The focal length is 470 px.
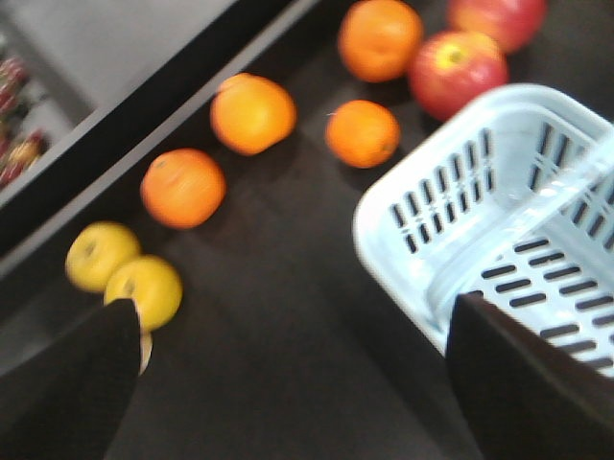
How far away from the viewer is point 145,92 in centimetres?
65.5

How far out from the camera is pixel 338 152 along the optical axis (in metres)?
0.535

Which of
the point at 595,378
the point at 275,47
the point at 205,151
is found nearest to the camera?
the point at 595,378

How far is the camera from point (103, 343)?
9.8cm

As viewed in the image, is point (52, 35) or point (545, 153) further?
point (52, 35)

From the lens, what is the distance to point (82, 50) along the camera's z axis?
0.832 meters

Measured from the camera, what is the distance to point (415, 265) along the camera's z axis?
1.578 ft

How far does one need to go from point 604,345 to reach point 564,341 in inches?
1.22

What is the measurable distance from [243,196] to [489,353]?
51.9 cm

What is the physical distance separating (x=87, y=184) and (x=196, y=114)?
8.67 inches

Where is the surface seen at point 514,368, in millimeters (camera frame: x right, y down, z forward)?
(40, 29, 88)

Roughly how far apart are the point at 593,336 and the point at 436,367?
0.450ft

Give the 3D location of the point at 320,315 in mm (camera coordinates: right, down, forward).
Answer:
(27, 114, 509)

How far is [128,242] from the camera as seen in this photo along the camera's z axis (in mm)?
576

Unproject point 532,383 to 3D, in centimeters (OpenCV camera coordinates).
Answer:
(4.1, 3.0, 8.2)

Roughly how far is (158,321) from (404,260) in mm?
279

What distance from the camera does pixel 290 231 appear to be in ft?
1.844

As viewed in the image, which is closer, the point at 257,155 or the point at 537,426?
the point at 537,426

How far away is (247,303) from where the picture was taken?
54.3cm

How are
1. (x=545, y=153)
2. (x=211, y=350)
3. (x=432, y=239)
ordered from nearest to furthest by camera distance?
(x=545, y=153) < (x=432, y=239) < (x=211, y=350)

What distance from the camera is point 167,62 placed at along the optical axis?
2.126 ft

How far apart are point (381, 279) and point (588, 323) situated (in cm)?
21.3
